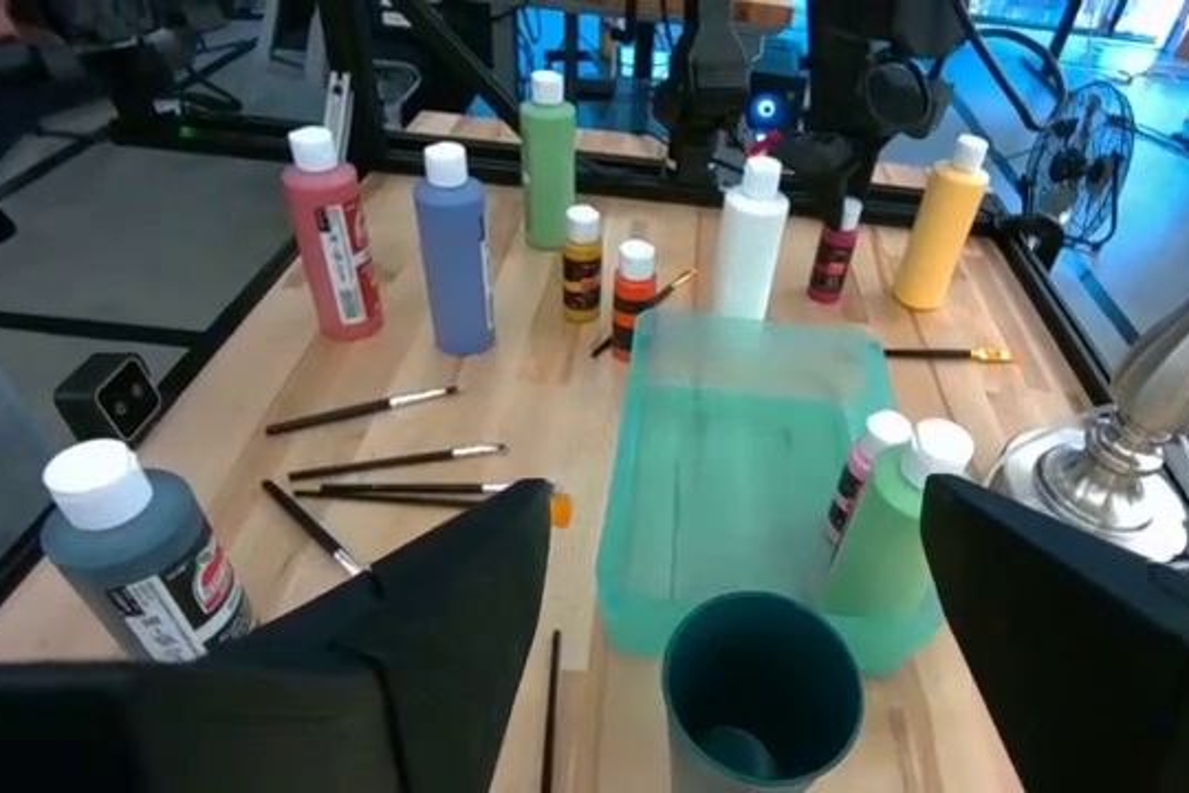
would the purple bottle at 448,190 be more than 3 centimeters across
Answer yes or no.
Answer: Yes
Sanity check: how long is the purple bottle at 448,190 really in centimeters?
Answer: 16.5
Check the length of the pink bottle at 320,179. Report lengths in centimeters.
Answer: 16.3
